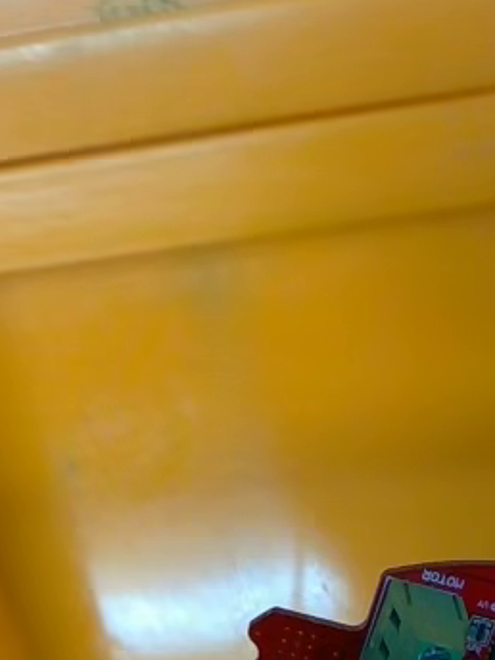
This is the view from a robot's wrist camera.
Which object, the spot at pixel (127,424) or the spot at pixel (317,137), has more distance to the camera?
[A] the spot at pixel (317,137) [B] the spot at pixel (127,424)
[B]
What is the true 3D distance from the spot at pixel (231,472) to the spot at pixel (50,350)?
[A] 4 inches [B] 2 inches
[B]
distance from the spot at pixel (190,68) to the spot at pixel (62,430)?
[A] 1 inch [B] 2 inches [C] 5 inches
[C]
